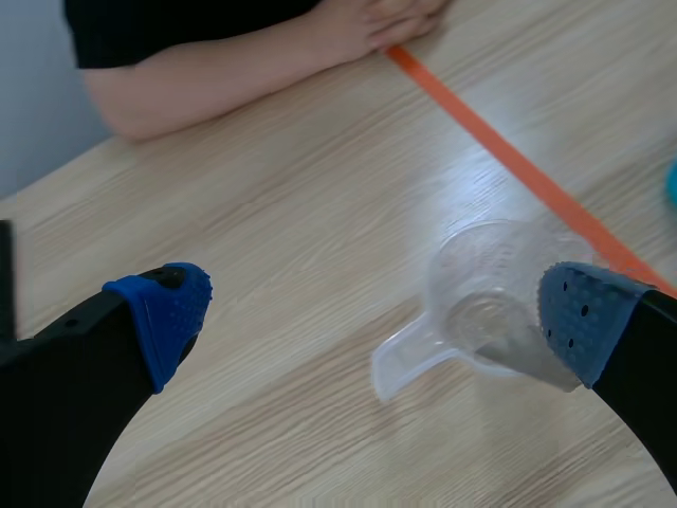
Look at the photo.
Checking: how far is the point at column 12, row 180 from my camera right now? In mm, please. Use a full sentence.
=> From the viewpoint of this photo, the point at column 12, row 180 is 601 mm away.
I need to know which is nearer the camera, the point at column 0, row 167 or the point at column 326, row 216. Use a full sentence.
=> Checking the point at column 0, row 167 against the point at column 326, row 216, the one with less depth is the point at column 326, row 216.
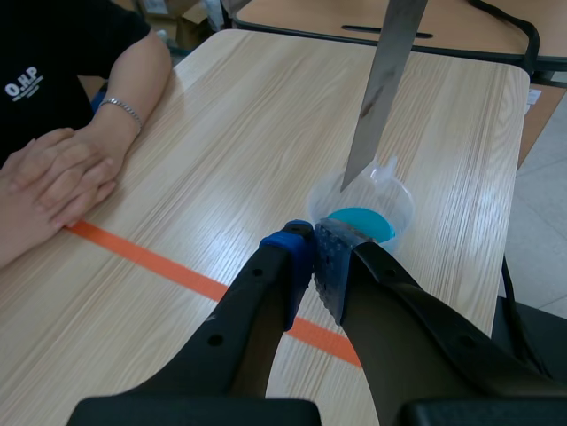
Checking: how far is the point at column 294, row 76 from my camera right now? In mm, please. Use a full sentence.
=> From the viewpoint of this photo, the point at column 294, row 76 is 601 mm away.
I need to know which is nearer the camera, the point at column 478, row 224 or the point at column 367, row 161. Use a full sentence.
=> Checking the point at column 478, row 224 against the point at column 367, row 161, the one with less depth is the point at column 367, row 161.
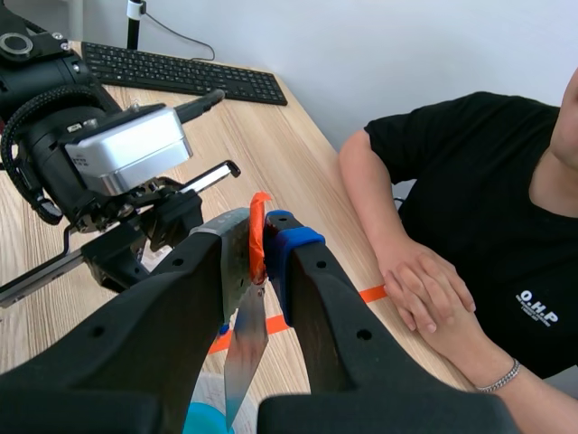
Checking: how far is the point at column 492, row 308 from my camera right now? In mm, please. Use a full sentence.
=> From the viewpoint of this photo, the point at column 492, row 308 is 556 mm away.
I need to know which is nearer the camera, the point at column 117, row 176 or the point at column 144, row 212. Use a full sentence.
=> Checking the point at column 117, row 176 against the point at column 144, row 212, the one with less depth is the point at column 117, row 176.
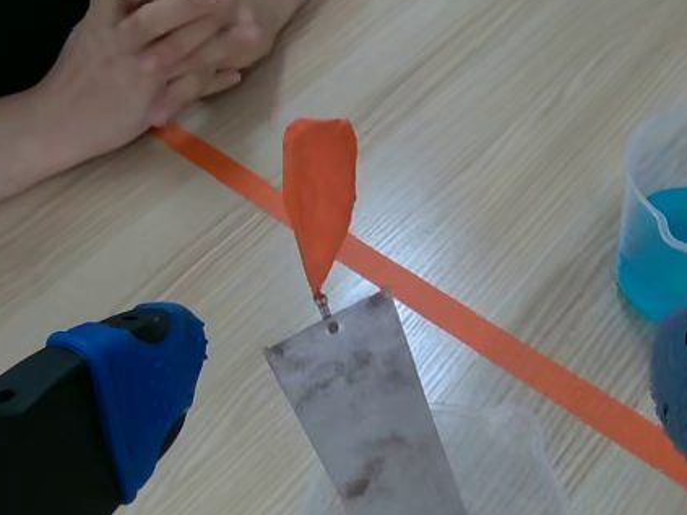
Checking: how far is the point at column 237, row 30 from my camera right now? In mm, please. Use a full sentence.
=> From the viewpoint of this photo, the point at column 237, row 30 is 468 mm away.
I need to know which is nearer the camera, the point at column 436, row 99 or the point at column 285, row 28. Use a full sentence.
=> Checking the point at column 436, row 99 against the point at column 285, row 28, the one with less depth is the point at column 436, row 99.
